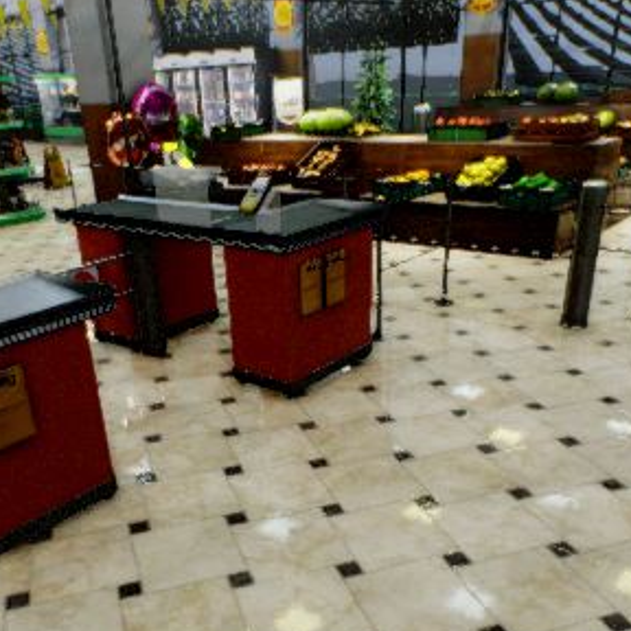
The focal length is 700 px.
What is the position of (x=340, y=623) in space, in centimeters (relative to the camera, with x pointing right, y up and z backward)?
(9, -113, -241)

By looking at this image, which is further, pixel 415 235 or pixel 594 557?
pixel 415 235

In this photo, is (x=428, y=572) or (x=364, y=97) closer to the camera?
(x=428, y=572)

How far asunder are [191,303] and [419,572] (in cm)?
336

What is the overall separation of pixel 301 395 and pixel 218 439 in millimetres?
729

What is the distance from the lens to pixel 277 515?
309 cm

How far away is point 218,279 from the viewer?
7.14 meters

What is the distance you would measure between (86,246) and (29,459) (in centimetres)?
258

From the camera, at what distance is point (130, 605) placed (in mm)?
2513

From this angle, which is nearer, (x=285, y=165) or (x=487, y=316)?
(x=487, y=316)

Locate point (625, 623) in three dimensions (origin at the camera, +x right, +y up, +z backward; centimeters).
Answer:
(110, -110, -240)

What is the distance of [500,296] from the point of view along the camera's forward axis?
6.23 meters

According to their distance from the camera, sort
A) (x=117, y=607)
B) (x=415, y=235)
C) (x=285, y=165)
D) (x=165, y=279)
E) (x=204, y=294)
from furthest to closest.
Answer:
(x=285, y=165) → (x=415, y=235) → (x=204, y=294) → (x=165, y=279) → (x=117, y=607)

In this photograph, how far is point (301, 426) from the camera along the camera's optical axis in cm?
396

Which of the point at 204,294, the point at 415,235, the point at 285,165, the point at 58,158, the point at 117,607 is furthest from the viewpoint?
the point at 58,158

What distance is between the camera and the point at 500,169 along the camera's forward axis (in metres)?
7.96

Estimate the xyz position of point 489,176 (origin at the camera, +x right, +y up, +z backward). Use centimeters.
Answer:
(179, 137, -787)

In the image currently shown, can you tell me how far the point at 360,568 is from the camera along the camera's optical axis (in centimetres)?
272

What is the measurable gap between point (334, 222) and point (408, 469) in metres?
1.59

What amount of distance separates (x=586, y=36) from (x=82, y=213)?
2436 inches

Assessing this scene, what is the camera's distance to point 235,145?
10.7 metres

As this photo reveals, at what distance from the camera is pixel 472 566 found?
107 inches

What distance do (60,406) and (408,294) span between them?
397 centimetres
